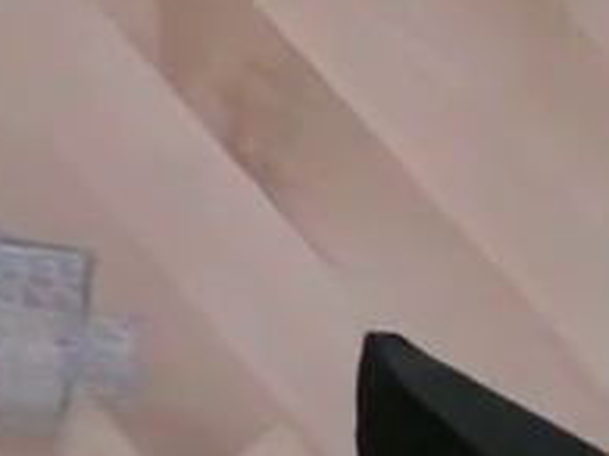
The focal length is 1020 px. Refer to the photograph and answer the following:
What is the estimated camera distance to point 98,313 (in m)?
0.346

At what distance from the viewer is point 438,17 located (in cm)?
40.7

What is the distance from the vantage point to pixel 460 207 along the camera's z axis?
15.25 inches

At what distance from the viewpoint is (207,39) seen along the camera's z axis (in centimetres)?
38.2

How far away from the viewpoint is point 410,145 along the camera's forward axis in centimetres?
38.9

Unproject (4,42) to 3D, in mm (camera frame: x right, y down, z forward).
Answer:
(-111, -69, 363)

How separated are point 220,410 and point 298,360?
0.107 feet

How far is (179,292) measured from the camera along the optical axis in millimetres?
354

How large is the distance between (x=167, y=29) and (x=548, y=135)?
0.483 ft

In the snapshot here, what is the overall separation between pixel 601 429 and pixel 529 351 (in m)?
0.035

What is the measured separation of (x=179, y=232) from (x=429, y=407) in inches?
10.86

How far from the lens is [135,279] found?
35.2 cm

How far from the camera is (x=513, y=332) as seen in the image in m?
0.379

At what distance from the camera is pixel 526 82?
16.03 inches

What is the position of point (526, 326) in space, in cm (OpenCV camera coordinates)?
(7.5, 3.4, 38.1)

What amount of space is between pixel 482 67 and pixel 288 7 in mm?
76

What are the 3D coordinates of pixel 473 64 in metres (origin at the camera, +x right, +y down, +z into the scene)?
(0.061, -0.062, 0.405)
